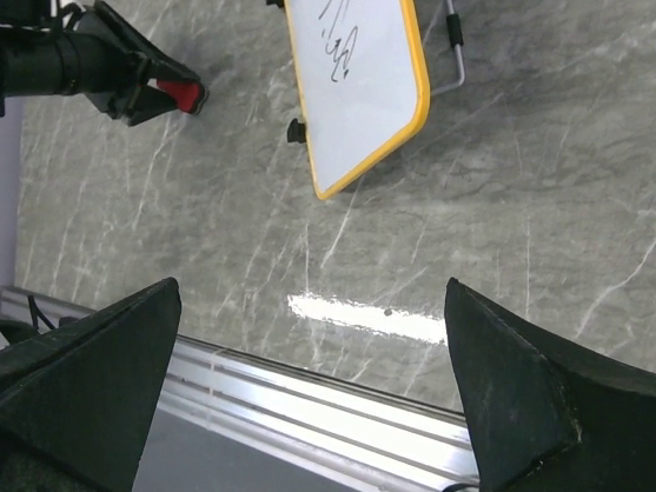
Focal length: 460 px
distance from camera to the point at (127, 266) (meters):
0.62
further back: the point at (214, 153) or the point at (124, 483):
point at (214, 153)
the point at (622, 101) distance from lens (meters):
0.33
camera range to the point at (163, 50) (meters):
0.57
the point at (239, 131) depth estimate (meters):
0.51
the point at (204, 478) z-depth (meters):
0.55
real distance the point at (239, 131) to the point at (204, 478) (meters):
0.41
